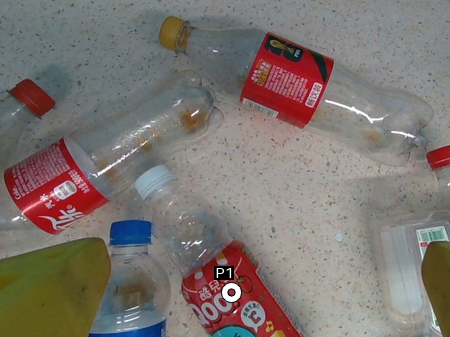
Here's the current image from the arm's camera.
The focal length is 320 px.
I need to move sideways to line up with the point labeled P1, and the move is 2.3 cm to the left.
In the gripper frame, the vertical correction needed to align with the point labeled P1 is 12.0 cm down.
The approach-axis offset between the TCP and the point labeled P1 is 7.9 cm.
